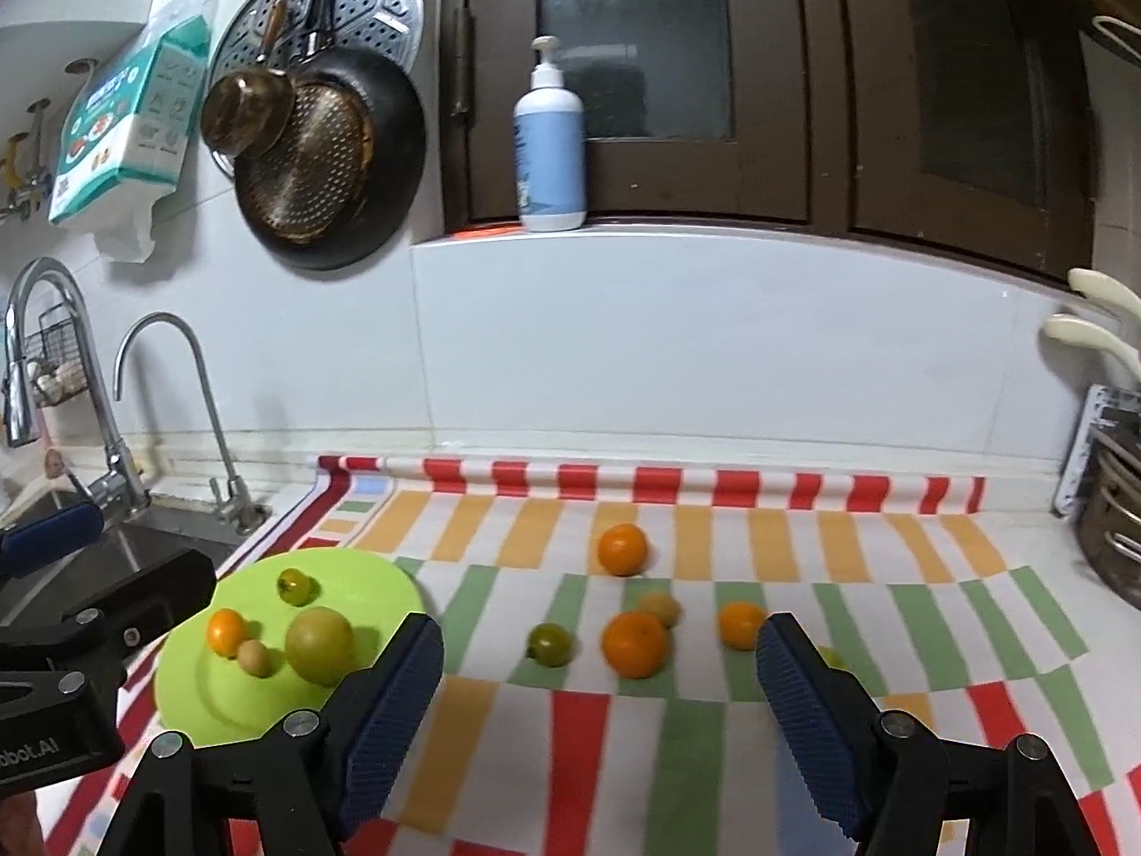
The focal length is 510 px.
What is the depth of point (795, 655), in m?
0.092
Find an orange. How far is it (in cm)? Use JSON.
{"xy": [635, 643], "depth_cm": 29.2}
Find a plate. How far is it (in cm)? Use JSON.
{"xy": [210, 699], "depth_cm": 25.1}
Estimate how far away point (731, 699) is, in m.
0.284
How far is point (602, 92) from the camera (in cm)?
39.6
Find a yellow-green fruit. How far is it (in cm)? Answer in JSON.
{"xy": [321, 643], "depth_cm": 26.8}
